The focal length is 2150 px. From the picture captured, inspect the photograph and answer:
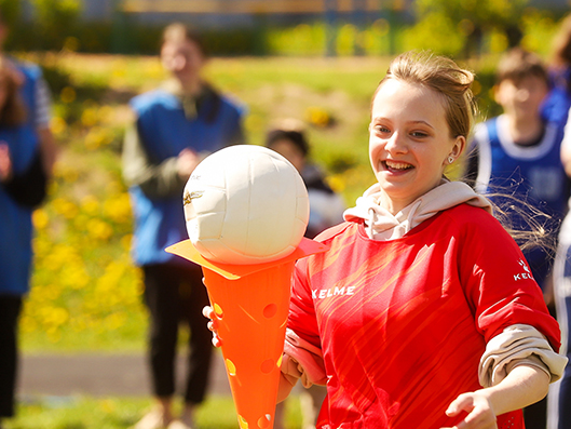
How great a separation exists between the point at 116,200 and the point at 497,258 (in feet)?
71.3

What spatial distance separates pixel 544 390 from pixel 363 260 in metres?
0.77

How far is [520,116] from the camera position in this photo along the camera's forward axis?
11393 millimetres

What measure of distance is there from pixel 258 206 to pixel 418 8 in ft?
82.8

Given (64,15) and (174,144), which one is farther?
(64,15)

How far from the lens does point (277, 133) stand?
1224cm

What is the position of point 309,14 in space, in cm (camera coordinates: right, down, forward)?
(46, -386, 4164)

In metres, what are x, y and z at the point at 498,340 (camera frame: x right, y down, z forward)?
(0.49, 0.29, 4.92)

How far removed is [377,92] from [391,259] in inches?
17.4

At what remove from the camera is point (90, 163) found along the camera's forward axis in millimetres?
28238

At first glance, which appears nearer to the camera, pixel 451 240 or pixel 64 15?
pixel 451 240

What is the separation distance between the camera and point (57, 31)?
3092 centimetres

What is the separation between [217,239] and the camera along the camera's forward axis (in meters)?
5.29

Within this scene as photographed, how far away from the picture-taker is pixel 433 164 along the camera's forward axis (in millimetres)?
5369

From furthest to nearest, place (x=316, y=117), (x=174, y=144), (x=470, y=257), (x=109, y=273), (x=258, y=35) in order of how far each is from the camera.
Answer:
(x=258, y=35)
(x=316, y=117)
(x=109, y=273)
(x=174, y=144)
(x=470, y=257)

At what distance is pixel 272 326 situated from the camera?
5.41 m

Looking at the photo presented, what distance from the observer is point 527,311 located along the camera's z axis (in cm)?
498

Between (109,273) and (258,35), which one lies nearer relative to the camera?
(109,273)

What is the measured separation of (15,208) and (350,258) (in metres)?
8.14

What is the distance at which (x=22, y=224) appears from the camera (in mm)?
13522

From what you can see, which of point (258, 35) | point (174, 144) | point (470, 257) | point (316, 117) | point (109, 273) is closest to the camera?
point (470, 257)

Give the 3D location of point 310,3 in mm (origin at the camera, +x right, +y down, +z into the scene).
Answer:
(455, -3862, 39484)

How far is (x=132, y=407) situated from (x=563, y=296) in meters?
4.97
